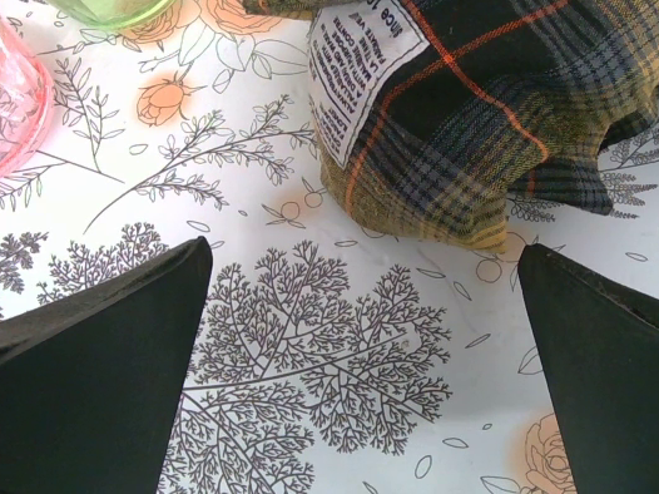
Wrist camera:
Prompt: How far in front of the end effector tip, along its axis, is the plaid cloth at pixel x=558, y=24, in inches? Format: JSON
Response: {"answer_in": 1.0}

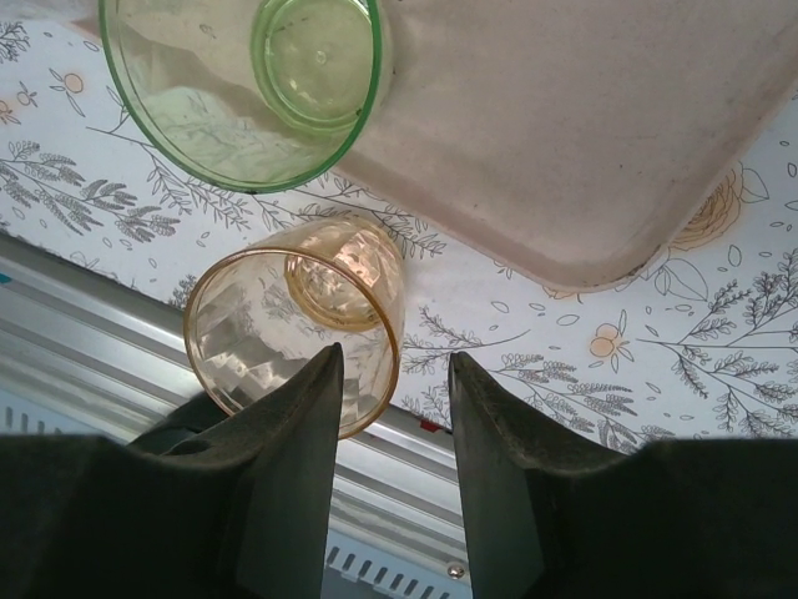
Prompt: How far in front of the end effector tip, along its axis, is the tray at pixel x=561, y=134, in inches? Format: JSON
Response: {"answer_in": 3.5}

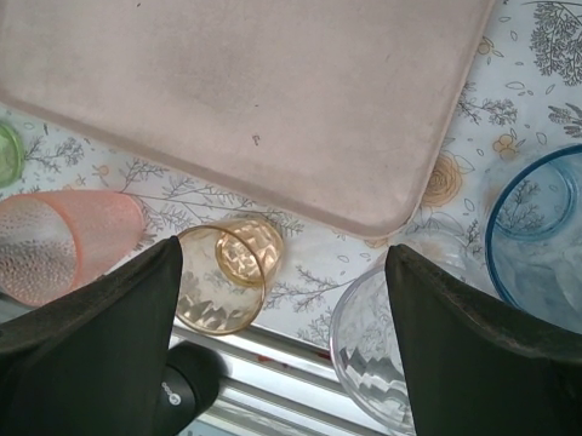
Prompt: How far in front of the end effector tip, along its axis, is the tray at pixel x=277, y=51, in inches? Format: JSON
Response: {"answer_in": 8.7}

